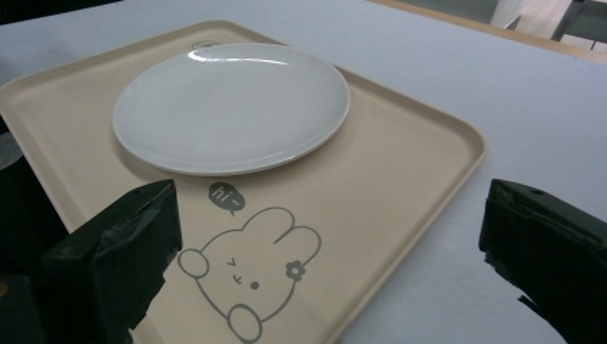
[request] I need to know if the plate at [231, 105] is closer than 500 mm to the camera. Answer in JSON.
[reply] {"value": true}
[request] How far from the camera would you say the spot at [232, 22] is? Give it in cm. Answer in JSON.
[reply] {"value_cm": 41.0}
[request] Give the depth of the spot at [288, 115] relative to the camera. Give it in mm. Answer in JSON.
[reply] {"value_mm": 280}
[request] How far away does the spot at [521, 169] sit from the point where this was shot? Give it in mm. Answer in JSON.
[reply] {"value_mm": 239}
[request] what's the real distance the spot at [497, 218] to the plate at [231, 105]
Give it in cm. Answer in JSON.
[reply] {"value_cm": 25.1}
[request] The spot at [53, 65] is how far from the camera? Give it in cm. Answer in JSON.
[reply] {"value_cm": 35.1}
